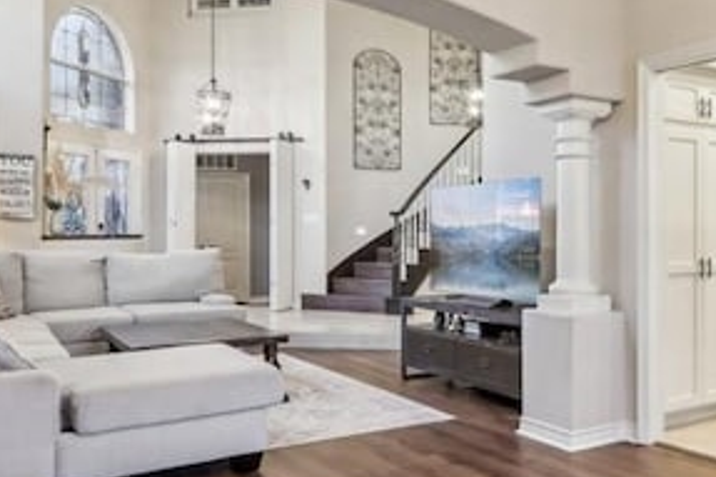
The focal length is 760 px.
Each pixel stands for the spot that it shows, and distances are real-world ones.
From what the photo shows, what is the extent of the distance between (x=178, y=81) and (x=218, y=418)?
8206 millimetres

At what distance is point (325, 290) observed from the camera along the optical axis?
34.8ft

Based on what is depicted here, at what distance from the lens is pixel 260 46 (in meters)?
11.3

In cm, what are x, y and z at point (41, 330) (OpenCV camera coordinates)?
(-229, 70, 642)

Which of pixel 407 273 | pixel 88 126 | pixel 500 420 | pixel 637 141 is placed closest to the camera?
pixel 637 141

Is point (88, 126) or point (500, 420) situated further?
point (88, 126)

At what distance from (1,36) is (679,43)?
752 centimetres

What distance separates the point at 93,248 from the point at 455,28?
23.4 ft

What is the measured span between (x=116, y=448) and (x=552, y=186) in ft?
10.0

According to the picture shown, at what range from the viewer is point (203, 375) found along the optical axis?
4047 millimetres

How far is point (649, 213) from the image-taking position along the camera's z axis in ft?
13.7

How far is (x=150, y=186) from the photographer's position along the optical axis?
37.0ft

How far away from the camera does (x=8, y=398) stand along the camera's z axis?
3670 mm

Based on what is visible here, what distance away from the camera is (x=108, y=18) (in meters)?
10.8

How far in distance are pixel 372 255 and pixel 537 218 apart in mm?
6006

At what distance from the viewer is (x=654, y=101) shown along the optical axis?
4.19 metres

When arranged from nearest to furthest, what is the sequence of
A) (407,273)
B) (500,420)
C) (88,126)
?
(500,420) < (407,273) < (88,126)

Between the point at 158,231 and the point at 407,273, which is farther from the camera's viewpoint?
the point at 158,231

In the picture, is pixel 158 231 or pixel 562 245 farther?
pixel 158 231

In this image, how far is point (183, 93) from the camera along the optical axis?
37.6ft

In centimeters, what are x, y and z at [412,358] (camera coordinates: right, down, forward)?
(49, 100, 639)

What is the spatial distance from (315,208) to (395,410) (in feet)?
18.5

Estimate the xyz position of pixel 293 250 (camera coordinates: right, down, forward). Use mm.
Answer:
(-780, 168, 10660)
